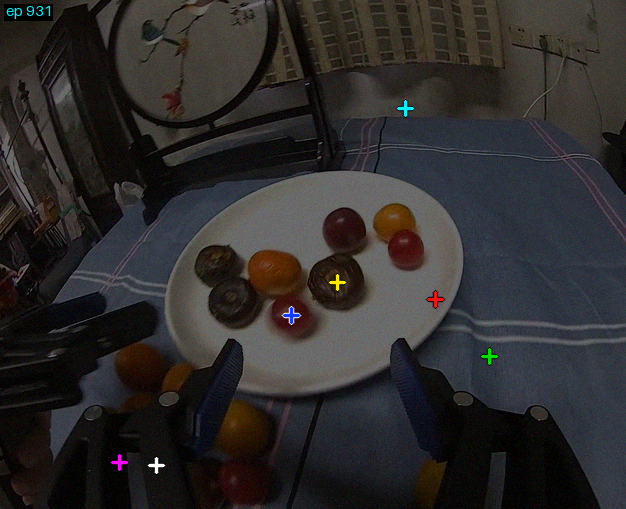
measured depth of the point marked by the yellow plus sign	0.199 metres
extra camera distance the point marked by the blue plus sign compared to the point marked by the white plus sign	0.134 metres
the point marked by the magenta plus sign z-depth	0.049 metres
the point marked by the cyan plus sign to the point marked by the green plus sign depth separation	0.739 metres
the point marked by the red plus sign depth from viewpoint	0.174 metres
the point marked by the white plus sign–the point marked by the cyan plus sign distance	1.094 metres
